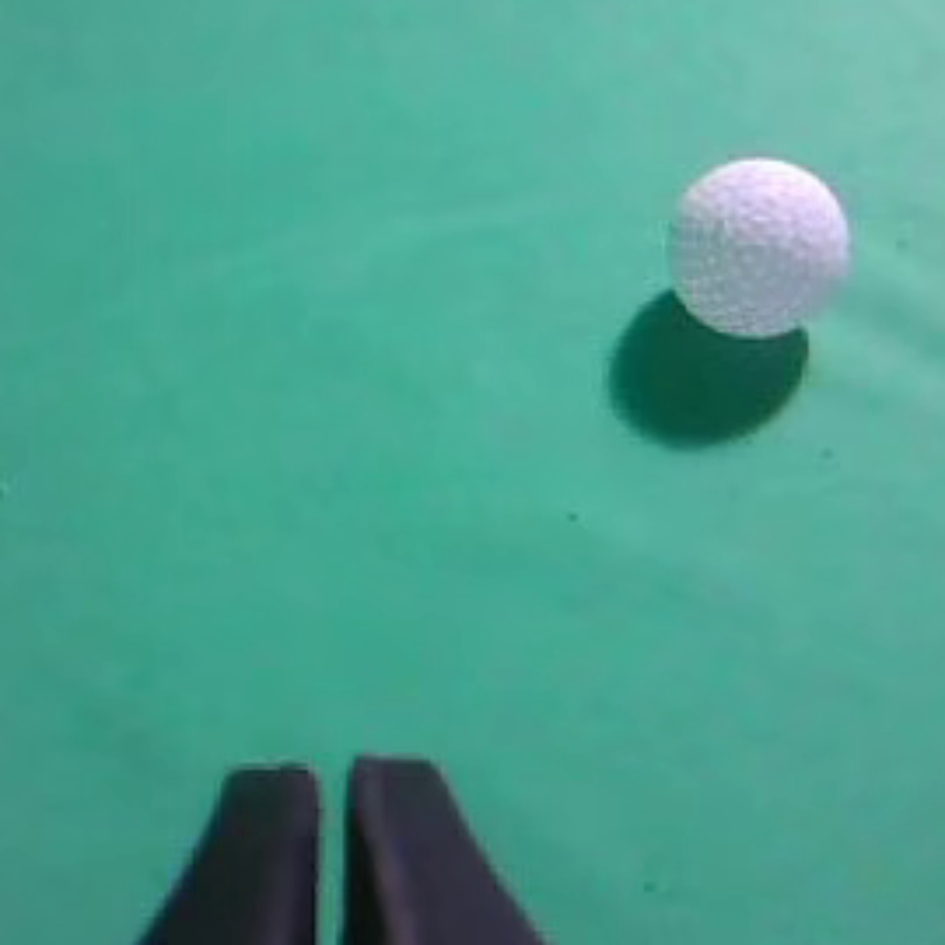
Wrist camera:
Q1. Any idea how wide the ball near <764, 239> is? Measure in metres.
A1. 0.037m

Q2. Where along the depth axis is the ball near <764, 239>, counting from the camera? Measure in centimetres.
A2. 37.5cm

